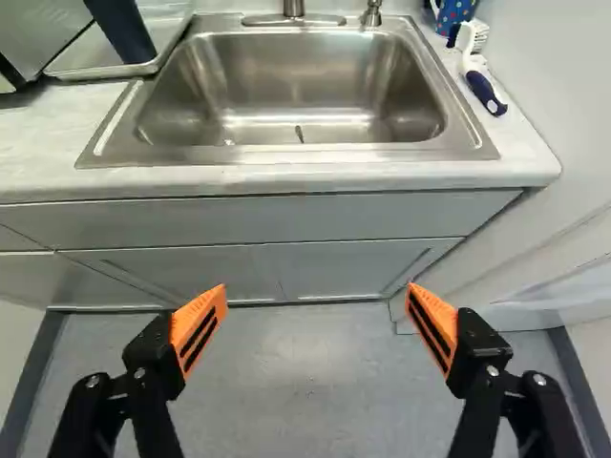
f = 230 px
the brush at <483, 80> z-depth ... 39.5 centimeters.
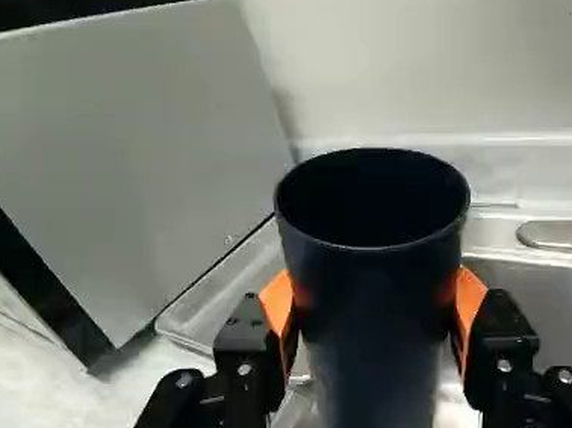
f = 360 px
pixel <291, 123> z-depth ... 65.2 centimeters.
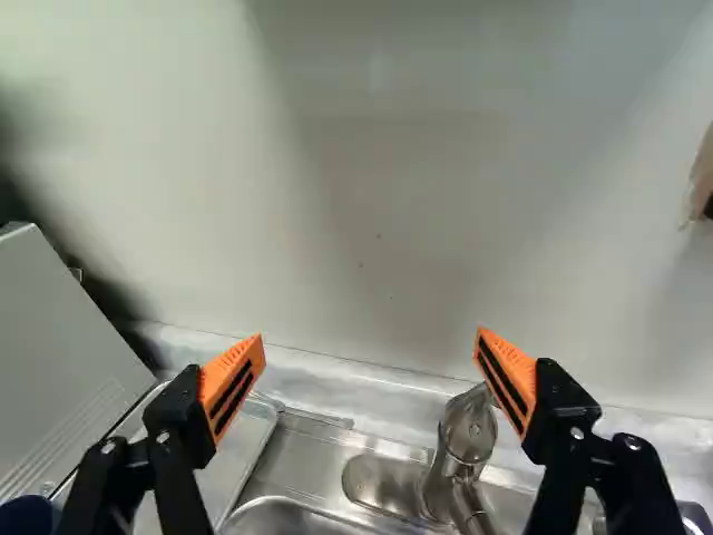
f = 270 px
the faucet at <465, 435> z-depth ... 21.6 centimeters.
